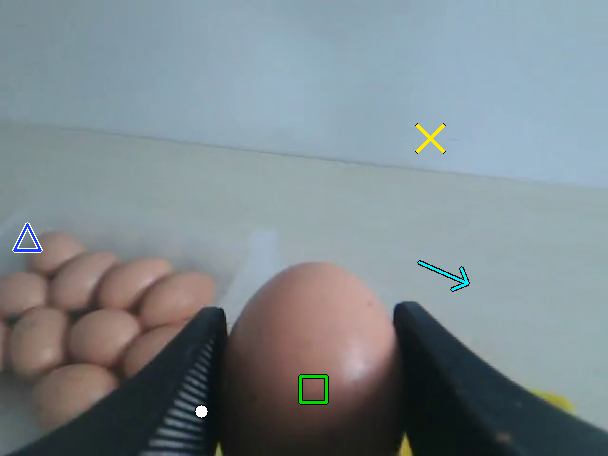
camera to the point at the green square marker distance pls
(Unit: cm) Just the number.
8.7
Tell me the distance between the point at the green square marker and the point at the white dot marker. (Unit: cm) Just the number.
2.4
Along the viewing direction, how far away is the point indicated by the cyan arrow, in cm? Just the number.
39.4
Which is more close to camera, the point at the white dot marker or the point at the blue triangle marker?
point at the white dot marker
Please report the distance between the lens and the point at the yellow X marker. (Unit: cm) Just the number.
48.8
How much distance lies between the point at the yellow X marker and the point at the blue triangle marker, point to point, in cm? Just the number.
42.5
